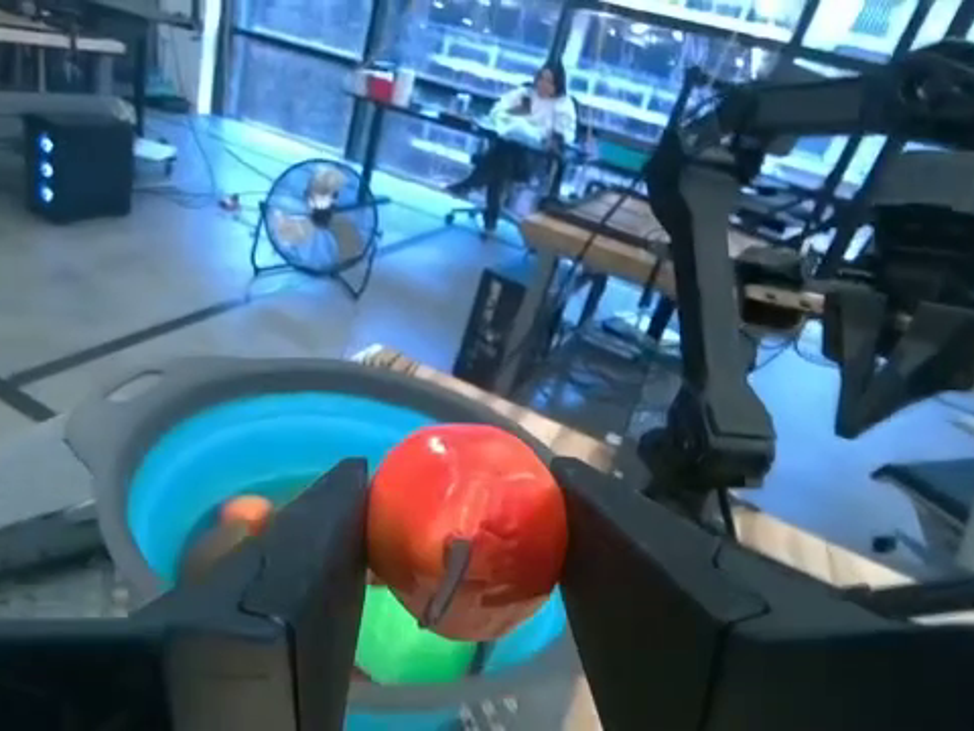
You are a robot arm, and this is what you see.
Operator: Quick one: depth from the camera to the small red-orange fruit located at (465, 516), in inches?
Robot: I'd estimate 3.3 inches.
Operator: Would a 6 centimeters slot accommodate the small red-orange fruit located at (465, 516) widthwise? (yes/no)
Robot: yes
